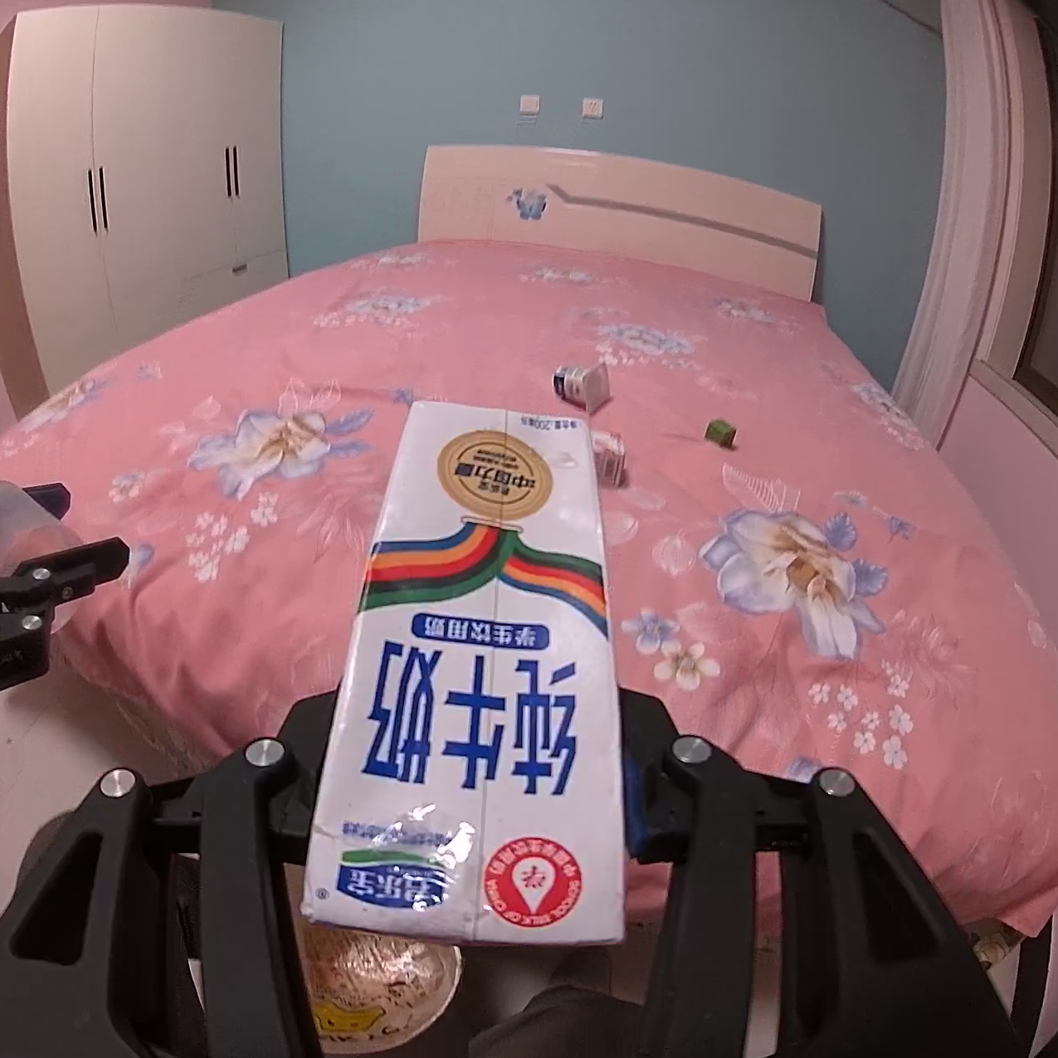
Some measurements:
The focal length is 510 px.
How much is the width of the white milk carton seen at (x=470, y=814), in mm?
46 millimeters.

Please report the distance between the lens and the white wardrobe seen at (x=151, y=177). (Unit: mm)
1441 millimeters.

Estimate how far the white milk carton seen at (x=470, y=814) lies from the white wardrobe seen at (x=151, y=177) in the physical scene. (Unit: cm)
250.3 centimeters.

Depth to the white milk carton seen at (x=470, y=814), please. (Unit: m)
0.068 meters.

